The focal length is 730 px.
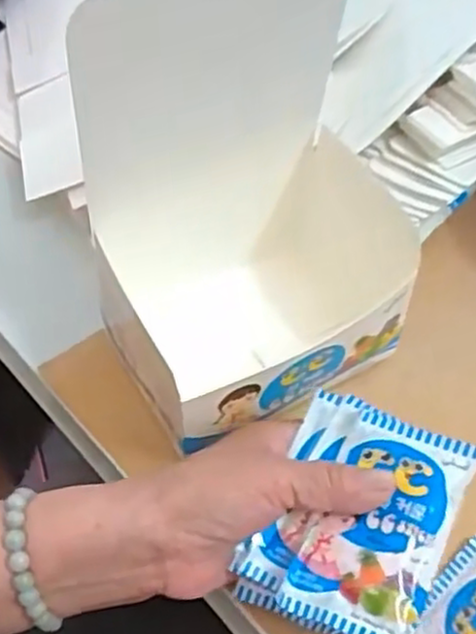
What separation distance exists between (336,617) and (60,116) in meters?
0.39

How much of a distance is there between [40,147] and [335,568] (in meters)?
0.35

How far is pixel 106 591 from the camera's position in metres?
0.31

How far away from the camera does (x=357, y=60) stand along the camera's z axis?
499 millimetres

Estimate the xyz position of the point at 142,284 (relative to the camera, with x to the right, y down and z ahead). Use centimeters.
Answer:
(-6.2, -1.8, 47.1)

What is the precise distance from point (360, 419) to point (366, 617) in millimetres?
94

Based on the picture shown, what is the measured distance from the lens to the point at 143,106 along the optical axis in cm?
38.3

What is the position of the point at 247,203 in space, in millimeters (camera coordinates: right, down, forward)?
(3, -64, 456)

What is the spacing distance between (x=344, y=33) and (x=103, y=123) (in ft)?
0.63

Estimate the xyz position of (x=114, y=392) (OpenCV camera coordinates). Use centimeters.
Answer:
(-7.1, 4.4, 40.9)

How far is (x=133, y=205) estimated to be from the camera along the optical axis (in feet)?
1.42

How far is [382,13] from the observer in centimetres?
50.5

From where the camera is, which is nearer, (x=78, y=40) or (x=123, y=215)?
(x=78, y=40)

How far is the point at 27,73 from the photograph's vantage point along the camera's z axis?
1.806 ft

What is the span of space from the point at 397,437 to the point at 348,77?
24.9 cm

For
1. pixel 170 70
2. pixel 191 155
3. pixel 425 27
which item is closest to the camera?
pixel 170 70

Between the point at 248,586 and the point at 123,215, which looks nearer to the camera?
the point at 248,586

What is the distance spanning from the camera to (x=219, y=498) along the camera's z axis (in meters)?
0.31

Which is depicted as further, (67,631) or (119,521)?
(67,631)

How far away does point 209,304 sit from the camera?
1.610 ft

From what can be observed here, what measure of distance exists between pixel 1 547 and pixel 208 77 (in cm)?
24.5

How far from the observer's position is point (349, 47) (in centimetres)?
50.1

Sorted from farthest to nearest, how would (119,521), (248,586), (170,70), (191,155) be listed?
(191,155), (170,70), (248,586), (119,521)
